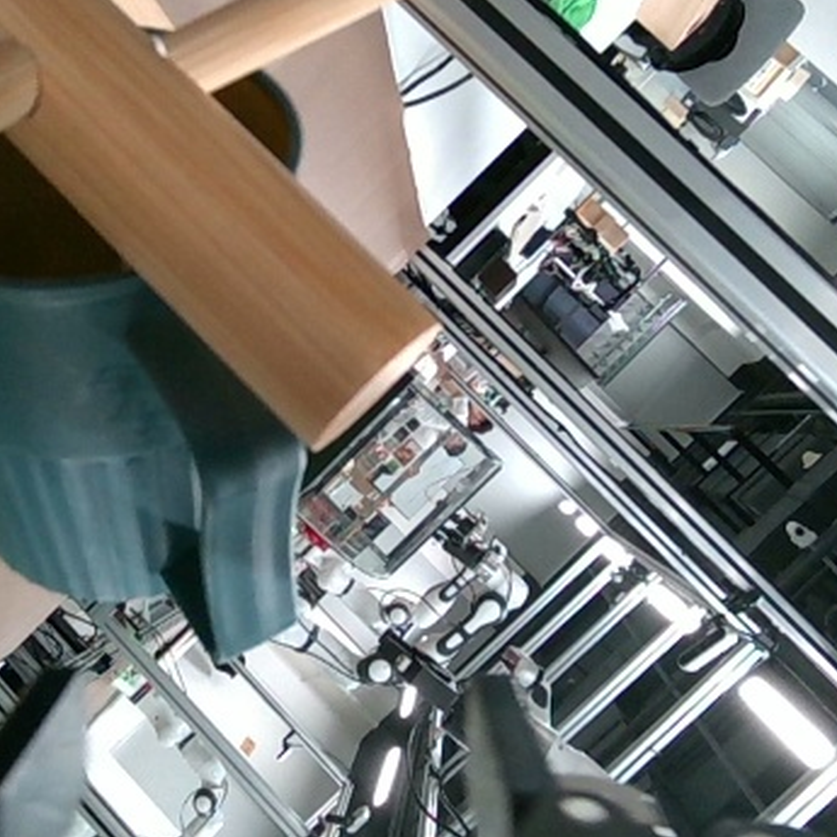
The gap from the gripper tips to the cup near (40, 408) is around 71mm.
